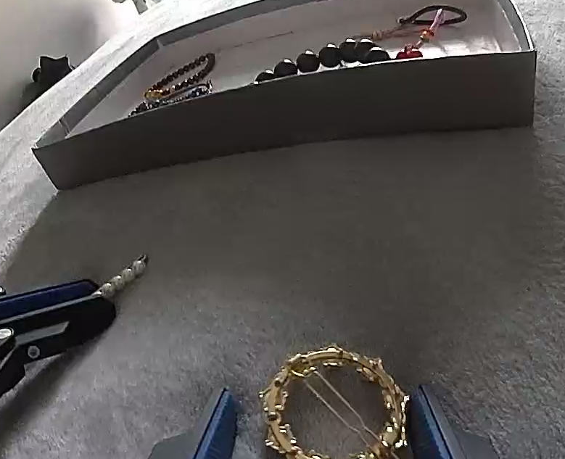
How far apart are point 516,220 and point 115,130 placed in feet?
0.66

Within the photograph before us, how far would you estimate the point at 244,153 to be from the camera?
0.22m

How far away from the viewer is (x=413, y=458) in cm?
9.3

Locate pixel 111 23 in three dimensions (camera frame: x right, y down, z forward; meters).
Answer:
(-0.776, -0.945, 1.763)

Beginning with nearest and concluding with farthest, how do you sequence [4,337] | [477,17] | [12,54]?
[4,337] → [477,17] → [12,54]

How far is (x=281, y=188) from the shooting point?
190 millimetres

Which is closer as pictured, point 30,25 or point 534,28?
point 534,28

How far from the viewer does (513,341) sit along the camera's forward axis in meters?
0.10

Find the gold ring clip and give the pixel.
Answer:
(335,425)

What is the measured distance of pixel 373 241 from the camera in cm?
14.9

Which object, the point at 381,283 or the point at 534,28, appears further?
the point at 534,28

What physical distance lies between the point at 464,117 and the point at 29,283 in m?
0.23

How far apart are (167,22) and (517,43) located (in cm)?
55.9

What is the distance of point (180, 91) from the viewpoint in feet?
1.07

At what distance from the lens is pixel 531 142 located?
0.16 m

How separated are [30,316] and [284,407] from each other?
10.5 cm

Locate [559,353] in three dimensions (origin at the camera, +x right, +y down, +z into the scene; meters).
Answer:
(0.072, 0.030, 0.097)

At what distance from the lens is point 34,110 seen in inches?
21.20
